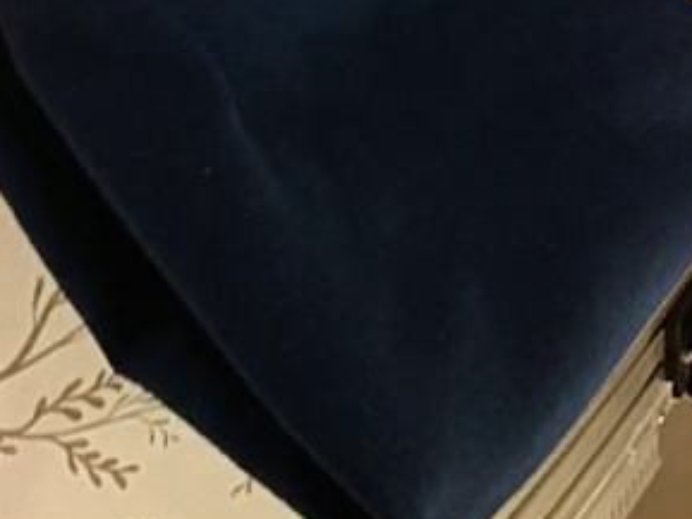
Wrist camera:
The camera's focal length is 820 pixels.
Tell me if point [116, 513] is beyond 35 cm from the camera.
no
Point [312, 111] — depth? (Unit: centimeters)
around 20.1 cm
From the camera, how far is point [587, 469]? (Unit: centimeters)
around 44.8 cm
Is point [226, 257] nearer to the camera than point [140, 472], or the other way round?
point [226, 257]
Range to point [228, 295]? (Unit: centimeters)
around 14.7 cm
depth of point [460, 46]
(Unit: centimeters)
around 23.4 cm
What's the straight distance from point [226, 257] over to point [587, 469]? (Unit: centimeters)
around 36.0 cm
